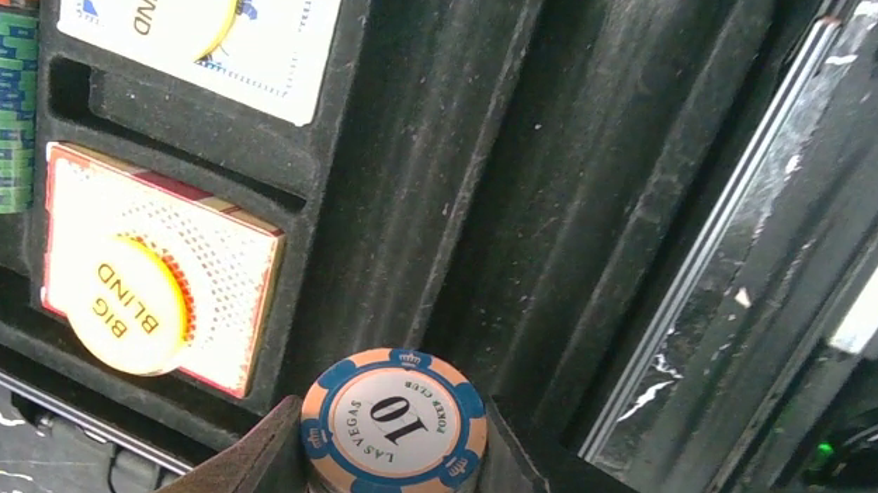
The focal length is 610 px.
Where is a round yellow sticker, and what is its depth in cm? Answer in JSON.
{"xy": [129, 309], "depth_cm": 20.6}
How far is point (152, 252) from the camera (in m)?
0.201
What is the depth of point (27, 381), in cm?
22.4
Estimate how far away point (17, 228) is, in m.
0.252
